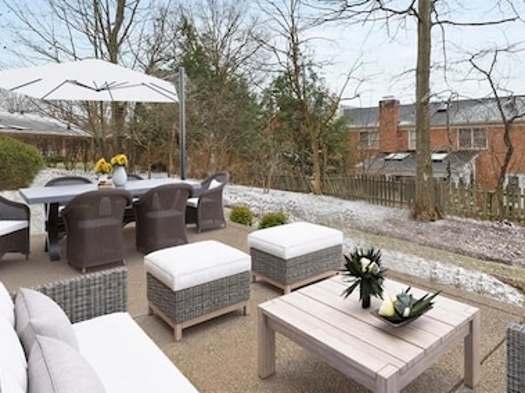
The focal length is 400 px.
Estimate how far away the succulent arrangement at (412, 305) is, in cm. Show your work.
Edge pixels: (381, 319), (438, 291)
True span ≈ 34.1 cm
Span in pixels = sqrt((438 - 381)^2 + (319 - 291)^2) = 64 px
Distance = focal length * true span / span in pixels = 400 * 34.1 / 64 = 213.1 cm
